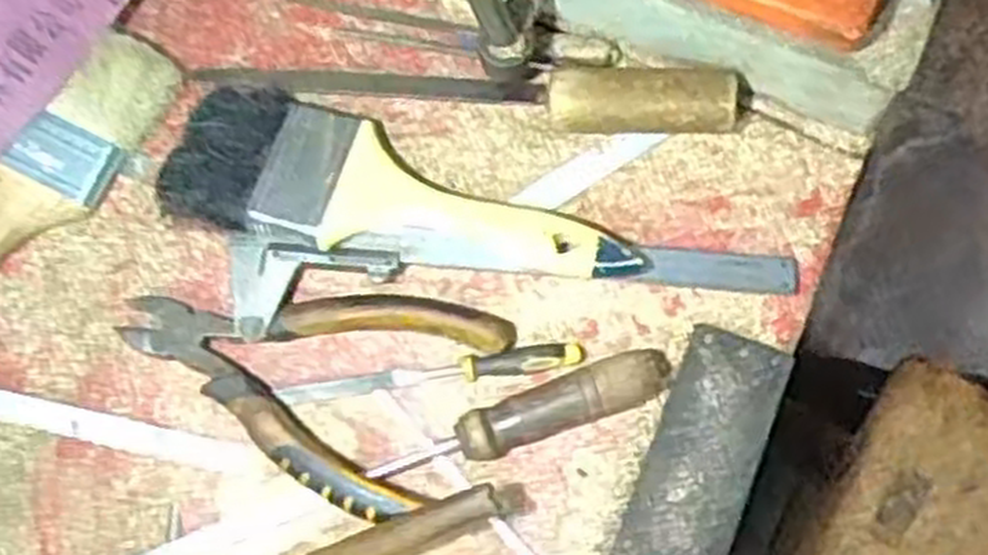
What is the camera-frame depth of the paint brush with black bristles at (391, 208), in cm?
41.8
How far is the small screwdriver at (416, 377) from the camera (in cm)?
41.1
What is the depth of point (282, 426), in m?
0.395
